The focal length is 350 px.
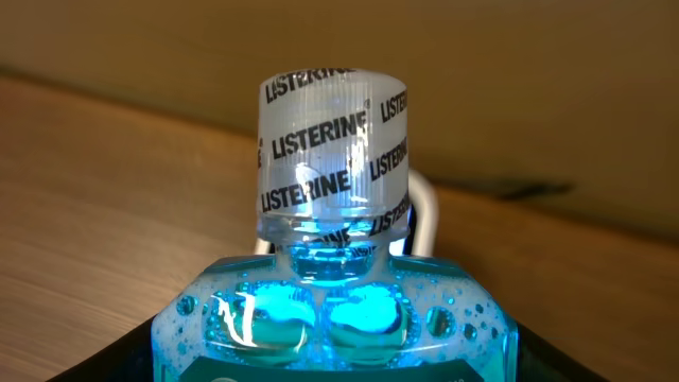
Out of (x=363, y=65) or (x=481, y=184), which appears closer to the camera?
(x=363, y=65)

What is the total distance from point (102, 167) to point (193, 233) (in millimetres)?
118

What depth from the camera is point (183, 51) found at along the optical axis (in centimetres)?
27.0

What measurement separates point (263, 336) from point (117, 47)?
0.325 m

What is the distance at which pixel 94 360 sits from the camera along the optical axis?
62mm

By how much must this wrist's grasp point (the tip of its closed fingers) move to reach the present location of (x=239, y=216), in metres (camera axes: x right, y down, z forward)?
(-0.077, -0.013, 0.181)

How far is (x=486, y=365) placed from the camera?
65 mm

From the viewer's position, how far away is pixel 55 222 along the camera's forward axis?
283 mm

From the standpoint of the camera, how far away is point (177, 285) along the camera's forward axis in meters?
0.251

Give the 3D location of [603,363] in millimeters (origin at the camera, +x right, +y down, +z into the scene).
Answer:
(166, 108, 212)

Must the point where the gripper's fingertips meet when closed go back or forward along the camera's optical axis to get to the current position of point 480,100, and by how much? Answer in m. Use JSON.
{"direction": "forward", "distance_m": 0.123}

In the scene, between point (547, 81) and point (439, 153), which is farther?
point (439, 153)

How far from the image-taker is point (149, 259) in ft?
0.862

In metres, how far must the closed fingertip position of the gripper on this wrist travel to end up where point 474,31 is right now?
0.166

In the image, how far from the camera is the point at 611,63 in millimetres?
172

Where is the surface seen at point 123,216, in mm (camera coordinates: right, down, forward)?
(-175, 22, 282)

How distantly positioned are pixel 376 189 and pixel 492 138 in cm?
19.6

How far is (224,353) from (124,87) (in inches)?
14.28

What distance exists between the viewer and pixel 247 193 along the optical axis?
0.937ft

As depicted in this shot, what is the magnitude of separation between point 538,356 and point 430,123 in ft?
0.668

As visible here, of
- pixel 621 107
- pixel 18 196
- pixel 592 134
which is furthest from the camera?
pixel 18 196

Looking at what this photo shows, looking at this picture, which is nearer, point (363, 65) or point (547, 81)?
point (547, 81)

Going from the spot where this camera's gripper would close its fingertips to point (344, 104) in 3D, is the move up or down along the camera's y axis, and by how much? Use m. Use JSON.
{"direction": "up", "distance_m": 0.053}

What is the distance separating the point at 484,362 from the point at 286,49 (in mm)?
223

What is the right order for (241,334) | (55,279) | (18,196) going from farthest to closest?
(18,196)
(55,279)
(241,334)

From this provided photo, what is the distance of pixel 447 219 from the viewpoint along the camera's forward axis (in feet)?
0.867

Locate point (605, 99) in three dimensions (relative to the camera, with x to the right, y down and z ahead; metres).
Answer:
(0.150, -0.050, 0.189)
